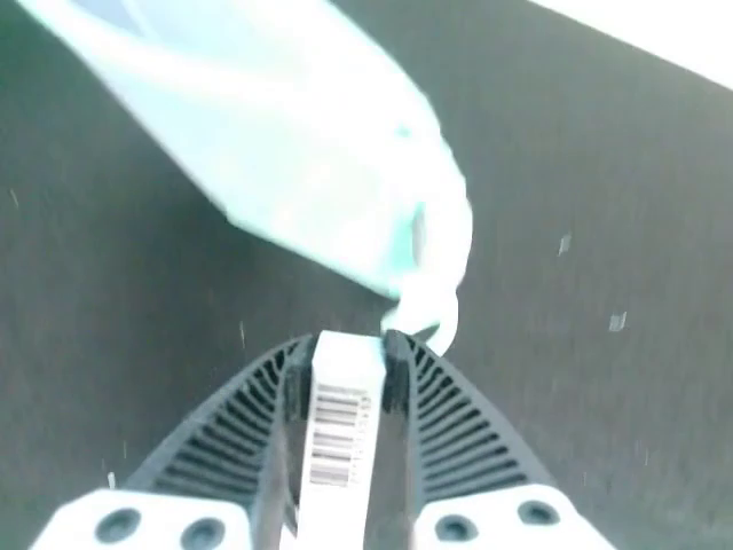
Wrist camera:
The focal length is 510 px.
Of pixel column 465, row 444 and pixel column 276, row 327, the more remote from the camera is pixel column 276, row 327.
Of pixel column 493, row 252 and pixel column 44, row 415, the more remote from the camera is pixel column 493, row 252.
Pixel column 624, row 264 appears at a camera distance of 33.7 centimetres.
The scene depth at pixel column 665, row 461 is 30.2 centimetres.
The estimated distance from pixel column 493, row 252 to pixel column 44, row 415 is 27.5 centimetres.
Looking through the camera, pixel column 531, row 414 is about 30.4 centimetres away.
